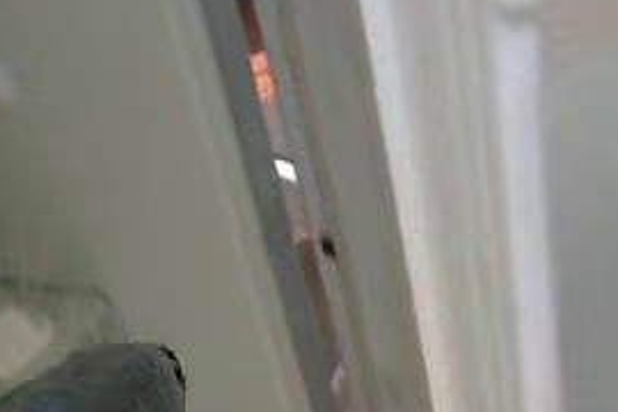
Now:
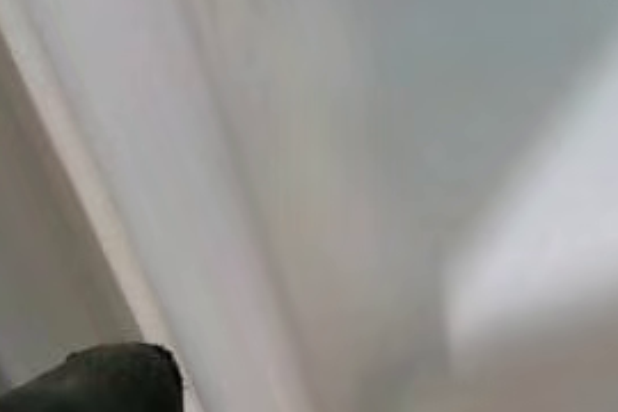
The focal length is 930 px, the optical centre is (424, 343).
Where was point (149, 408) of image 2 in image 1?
on the gripper
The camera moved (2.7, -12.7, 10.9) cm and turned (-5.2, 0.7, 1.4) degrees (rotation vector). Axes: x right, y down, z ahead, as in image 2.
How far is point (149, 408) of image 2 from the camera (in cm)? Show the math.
In image 1: it moves with the camera, so can't triangulate
Depth by eye ≈ 9.2 cm
